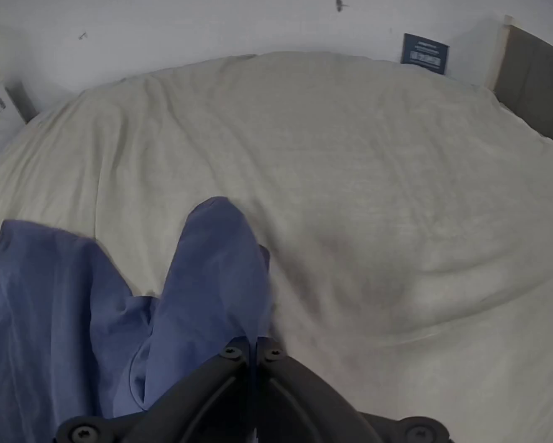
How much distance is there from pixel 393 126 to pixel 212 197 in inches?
11.61

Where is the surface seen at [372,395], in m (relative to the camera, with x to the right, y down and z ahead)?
(0.073, 0.123, 0.134)

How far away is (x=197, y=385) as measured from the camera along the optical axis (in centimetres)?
6.4

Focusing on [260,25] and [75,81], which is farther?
[75,81]

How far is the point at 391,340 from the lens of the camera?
0.513 feet

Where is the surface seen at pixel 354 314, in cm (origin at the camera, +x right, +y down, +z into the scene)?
(6.2, 7.1, 17.1)

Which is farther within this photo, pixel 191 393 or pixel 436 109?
pixel 436 109

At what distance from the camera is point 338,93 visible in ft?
1.331

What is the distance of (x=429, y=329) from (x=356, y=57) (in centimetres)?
75.0

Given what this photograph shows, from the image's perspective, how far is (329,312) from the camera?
0.569 ft

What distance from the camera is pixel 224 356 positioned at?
0.084 meters

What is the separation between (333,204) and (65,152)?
21.05 inches

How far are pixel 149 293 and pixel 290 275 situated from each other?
0.407 ft

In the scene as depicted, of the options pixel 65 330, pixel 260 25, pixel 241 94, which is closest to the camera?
pixel 65 330

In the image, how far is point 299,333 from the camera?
165 mm

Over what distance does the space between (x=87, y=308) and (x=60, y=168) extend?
33.4cm

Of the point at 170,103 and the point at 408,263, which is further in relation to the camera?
the point at 170,103

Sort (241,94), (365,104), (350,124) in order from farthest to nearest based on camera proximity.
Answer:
(241,94)
(365,104)
(350,124)

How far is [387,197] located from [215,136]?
0.240 meters

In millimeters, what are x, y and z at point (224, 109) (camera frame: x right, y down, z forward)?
(-86, -194, 375)

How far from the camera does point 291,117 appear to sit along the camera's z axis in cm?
34.6

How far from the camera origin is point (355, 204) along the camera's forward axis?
235 millimetres

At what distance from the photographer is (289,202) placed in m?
0.241
